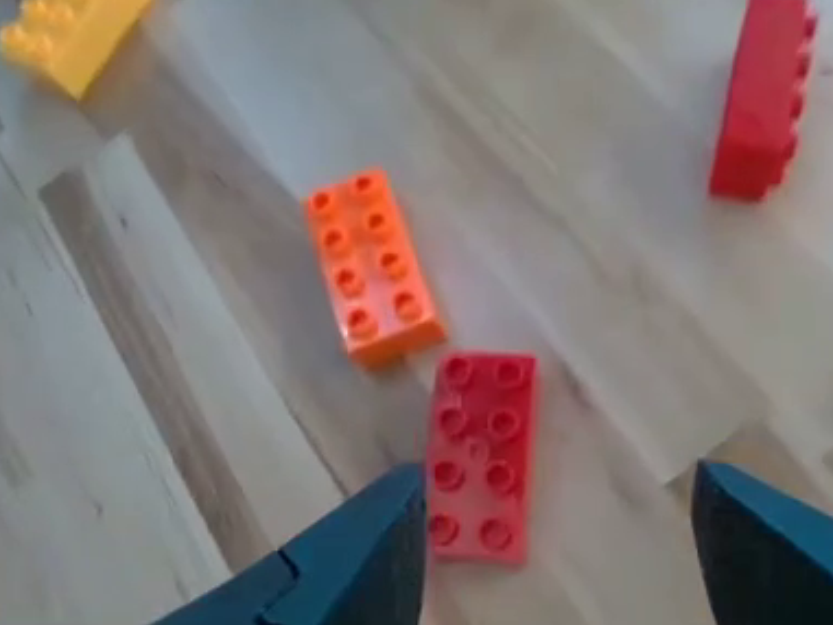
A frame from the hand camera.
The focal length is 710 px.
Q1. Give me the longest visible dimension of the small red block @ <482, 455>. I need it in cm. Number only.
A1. 6.3

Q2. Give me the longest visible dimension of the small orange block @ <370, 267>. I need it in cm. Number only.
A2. 6.6

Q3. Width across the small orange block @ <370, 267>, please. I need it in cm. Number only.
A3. 3.2

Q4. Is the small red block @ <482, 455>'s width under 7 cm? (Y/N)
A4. Y.

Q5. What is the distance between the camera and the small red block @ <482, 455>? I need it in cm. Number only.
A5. 21.6

